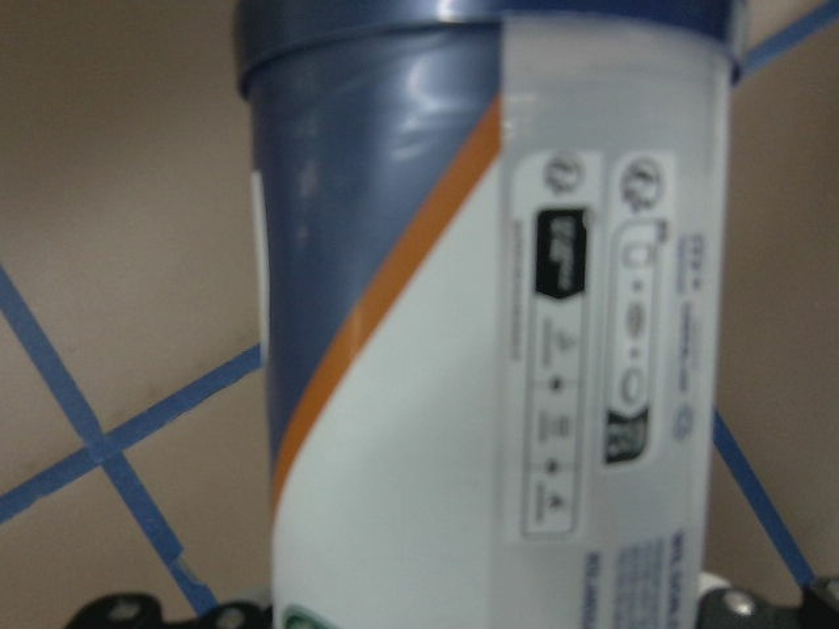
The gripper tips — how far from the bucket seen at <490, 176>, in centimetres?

Distance is 11.7 centimetres.

